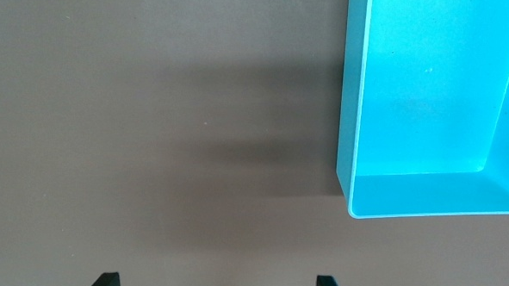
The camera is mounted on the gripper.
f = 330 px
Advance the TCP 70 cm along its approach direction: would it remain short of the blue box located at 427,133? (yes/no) no
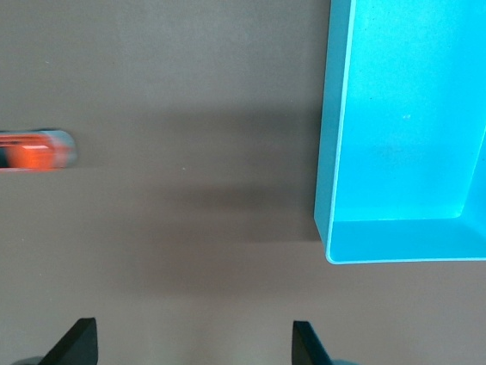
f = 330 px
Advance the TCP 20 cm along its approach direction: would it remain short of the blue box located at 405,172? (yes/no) yes
